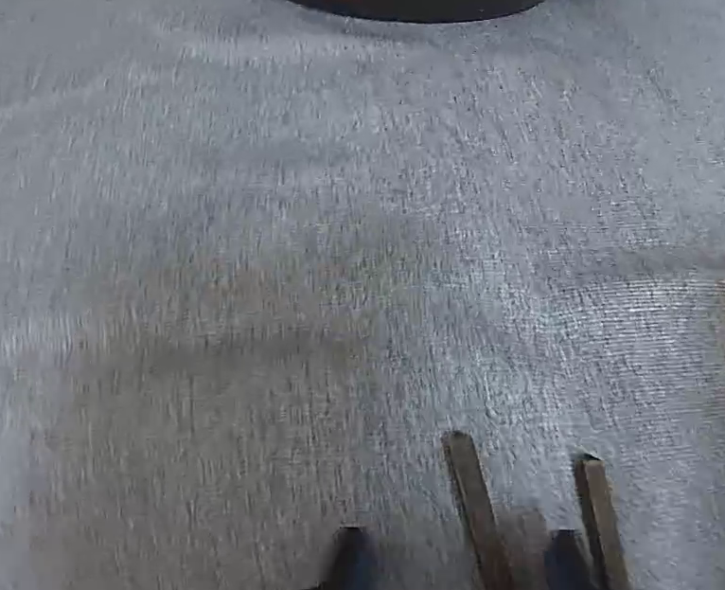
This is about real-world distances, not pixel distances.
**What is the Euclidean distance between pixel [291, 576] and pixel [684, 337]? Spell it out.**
thirteen centimetres

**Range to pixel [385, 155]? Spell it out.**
nineteen centimetres

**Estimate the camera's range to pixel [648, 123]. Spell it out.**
twenty centimetres

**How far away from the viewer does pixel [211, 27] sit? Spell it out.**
twenty-three centimetres

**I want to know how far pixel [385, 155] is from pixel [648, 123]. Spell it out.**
eleven centimetres

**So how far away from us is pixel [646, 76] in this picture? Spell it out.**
twenty-two centimetres

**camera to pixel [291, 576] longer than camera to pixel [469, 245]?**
no

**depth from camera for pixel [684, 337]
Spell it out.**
fifteen centimetres

